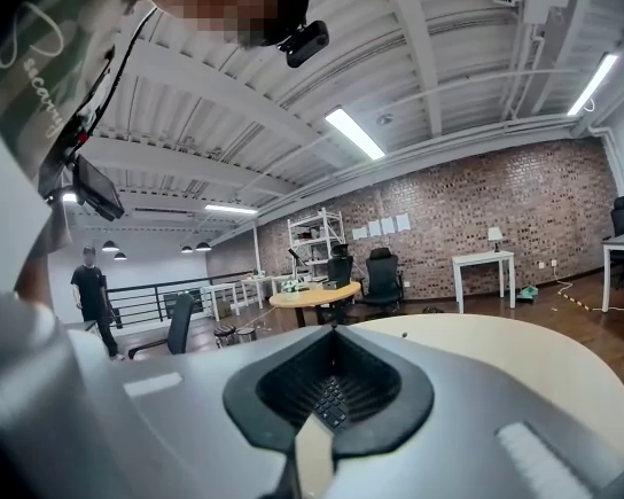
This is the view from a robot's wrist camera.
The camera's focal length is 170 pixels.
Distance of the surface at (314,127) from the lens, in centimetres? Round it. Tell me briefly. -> Seen from the camera, the surface at (314,127) lies at a depth of 220 cm.
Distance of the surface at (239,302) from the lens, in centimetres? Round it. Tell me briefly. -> Seen from the camera, the surface at (239,302) lies at a depth of 479 cm.
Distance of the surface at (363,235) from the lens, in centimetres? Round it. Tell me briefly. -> Seen from the camera, the surface at (363,235) lies at a depth of 325 cm.
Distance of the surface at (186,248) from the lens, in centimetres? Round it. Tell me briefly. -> Seen from the camera, the surface at (186,248) lies at a depth of 523 cm.
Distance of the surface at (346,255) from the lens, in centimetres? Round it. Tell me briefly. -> Seen from the camera, the surface at (346,255) lies at a depth of 244 cm.
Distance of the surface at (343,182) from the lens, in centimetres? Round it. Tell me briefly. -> Seen from the camera, the surface at (343,182) lies at a depth of 340 cm.
